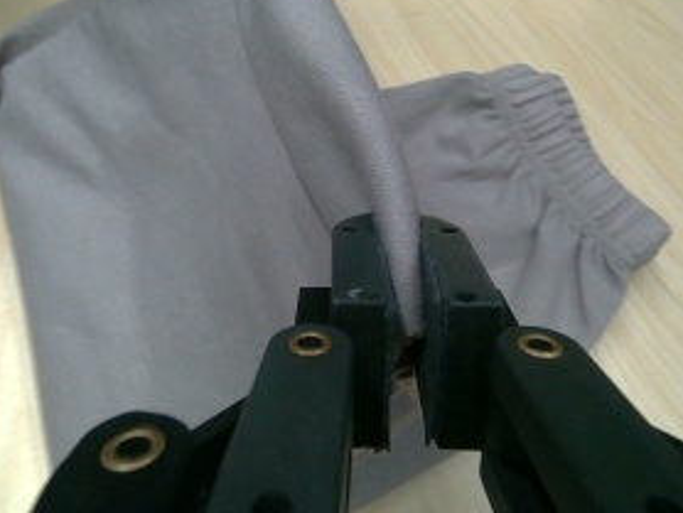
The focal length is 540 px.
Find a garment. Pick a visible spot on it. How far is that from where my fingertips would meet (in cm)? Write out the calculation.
Where the fingertips would meet: pixel (383, 249), depth ~ 11.2 cm
Garment: pixel (158, 249), depth ~ 22.6 cm
Forward = object depth - fingertip depth = 22.6 - 11.2 = 11.4 cm
Right of the fingertips ~ -8.6 cm
Down from the fingertips ~ 0.7 cm
Straight-line distance = sqrt(forward**2 + right**2 + down**2) = sqrt(11.4**2 + (-8.6)**2 + 0.7**2) = 14.3 cm
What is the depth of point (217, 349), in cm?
21.2
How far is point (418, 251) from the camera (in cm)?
9.8
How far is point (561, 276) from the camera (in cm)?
24.8
